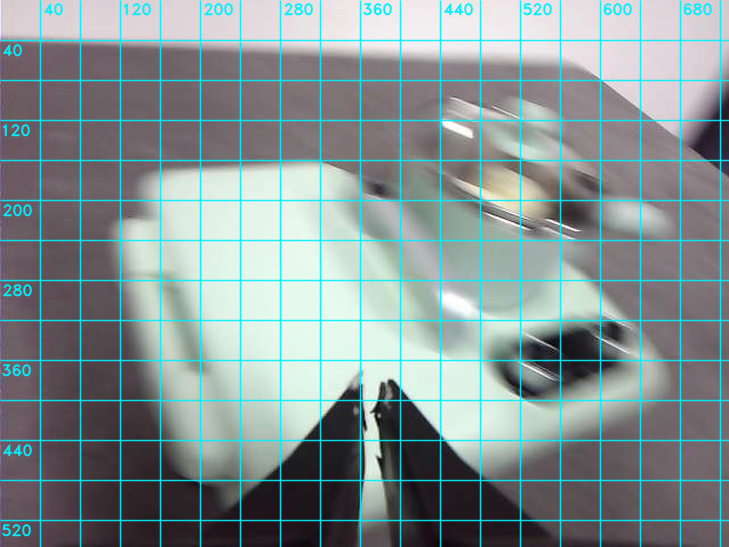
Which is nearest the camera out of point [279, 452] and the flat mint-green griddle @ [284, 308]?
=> point [279, 452]
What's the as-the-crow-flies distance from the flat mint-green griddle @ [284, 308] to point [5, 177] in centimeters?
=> 31.6 cm
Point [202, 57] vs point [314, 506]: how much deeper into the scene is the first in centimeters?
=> 60.8 cm
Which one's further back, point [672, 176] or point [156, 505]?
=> point [672, 176]
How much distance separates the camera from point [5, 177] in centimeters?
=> 45.2 cm
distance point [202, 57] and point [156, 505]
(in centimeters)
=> 57.2 cm
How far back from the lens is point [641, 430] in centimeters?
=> 44.0 cm
